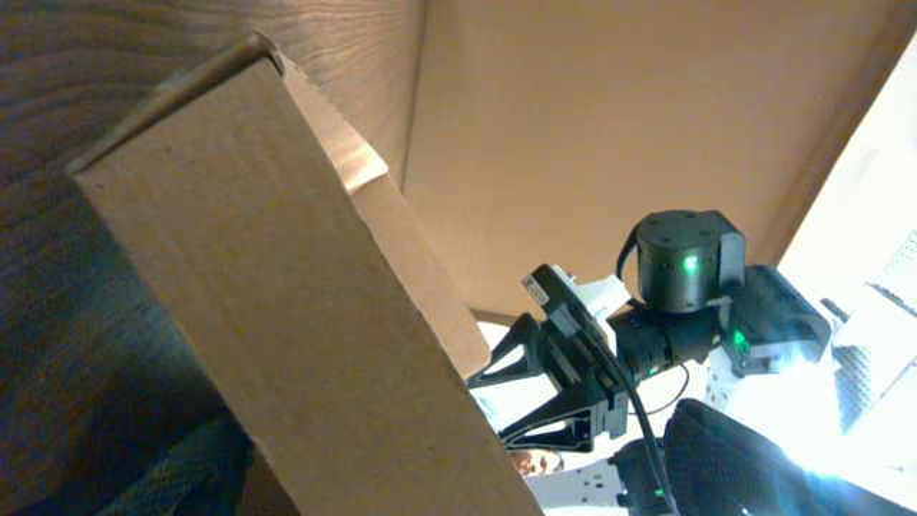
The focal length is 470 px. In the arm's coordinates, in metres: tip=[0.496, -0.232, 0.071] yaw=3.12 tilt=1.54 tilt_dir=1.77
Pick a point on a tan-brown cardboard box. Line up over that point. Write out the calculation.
Tan-brown cardboard box: at (237, 185)
Where the gripper would land: (42, 362)
Gap right in the picture: about 0.043 m
Gap up in the picture: about 0.011 m
Picture right, in the arm's axes = (cos(yaw), sin(yaw)) = (cos(3.12), sin(3.12)) = (-1.000, 0.022)
Picture up, in the arm's axes = (-sin(yaw), cos(yaw)) = (-0.022, -1.000)
Move = gap right * picture right + gap up * picture up = 0.043 * (-1.000, 0.022) + 0.011 * (-0.022, -1.000) = (-0.043, -0.010) m
New position = tip + move = (0.496, -0.232) + (-0.043, -0.010) = (0.453, -0.242) m
Length of the move = sqrt((-0.043)^2 + (-0.010)^2) = 0.044 m
Lined up to begin with (within 0.02 m)? 0.044 >= 0.02, so no
